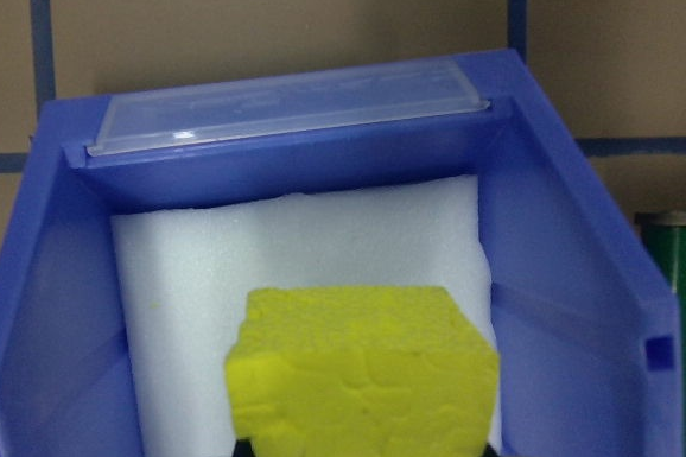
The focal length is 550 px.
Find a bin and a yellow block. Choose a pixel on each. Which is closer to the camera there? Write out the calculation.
Bin: pixel (584, 310), depth ≈ 18.3 cm
Yellow block: pixel (362, 386), depth ≈ 11.9 cm
Compare the depths: 11.9 < 18.3
Closer: yellow block
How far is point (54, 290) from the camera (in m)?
0.193
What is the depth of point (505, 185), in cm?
22.8
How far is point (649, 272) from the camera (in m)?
0.160
